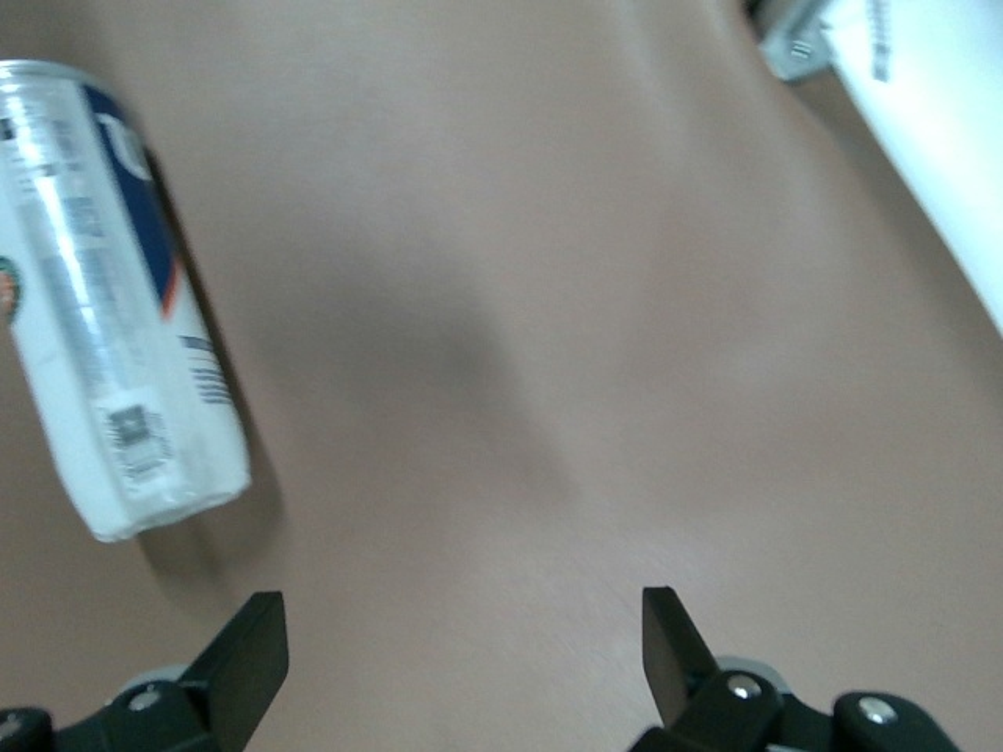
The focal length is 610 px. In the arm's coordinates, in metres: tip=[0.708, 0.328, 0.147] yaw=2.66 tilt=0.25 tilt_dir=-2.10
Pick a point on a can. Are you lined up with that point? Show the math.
Can: pixel (112, 298)
Spot straight below the gripper: (479, 535)
Gap right in the picture ≈ -0.163 m
Gap up in the picture ≈ 0.112 m
Picture right, in the arm's axes = (cos(yaw), sin(yaw)) = (cos(2.66), sin(2.66)) = (-0.886, 0.463)
Picture up, in the arm's axes = (-sin(yaw), cos(yaw)) = (-0.463, -0.886)
Move = gap right × picture right + gap up × picture up = -0.163 × (-0.886, 0.463) + 0.112 × (-0.463, -0.886) = (0.093, -0.175) m
Goal = tip + move = (0.708, 0.328) + (0.093, -0.175) = (0.801, 0.153) m
Distance to move = √(0.093² + (-0.175)²) = 0.198 m
Lined up (within 0.02 m)? 0.198 ≥ 0.02, so no
